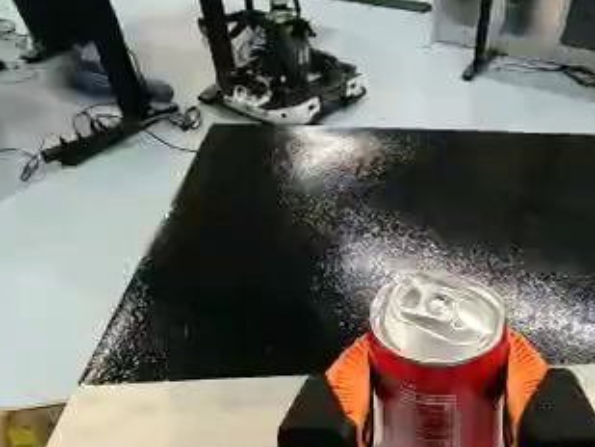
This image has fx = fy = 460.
Question: What's the length of the vector from the spot at pixel (386, 52) to the spot at pixel (586, 31) (meters)?
Answer: Looks like 1.25 m.

Question: Which is farther out, the spot at pixel (468, 27) or the spot at pixel (586, 31)?
Answer: Farther: the spot at pixel (468, 27)

Question: How far away from the viewer does the spot at pixel (41, 388) sit (meters)?
Answer: Looks like 1.32 m.

Question: What depth would a depth sensor at the camera report for the spot at pixel (386, 52) (meters)?
Answer: Estimated at 3.10 m.

